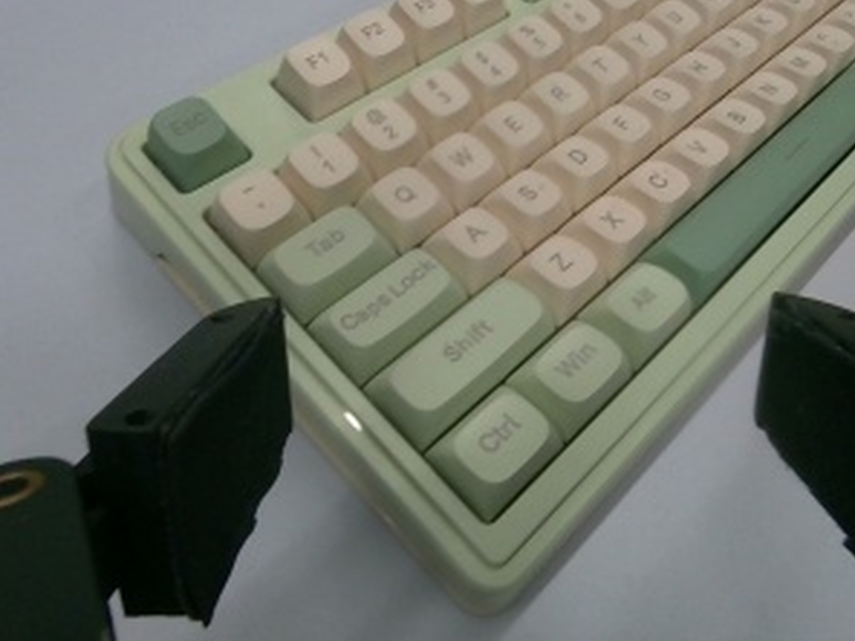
Turn this picture through a half turn: is the spacebar then on the right or left of it? left
If the two vertical halves of the frame changed places, would the spacebar be found to the right of the centre line? no
If the image were mistakenly rotated 180 degrees, which side of centre would the green Esc key at (192, 148) land on, right or left? right
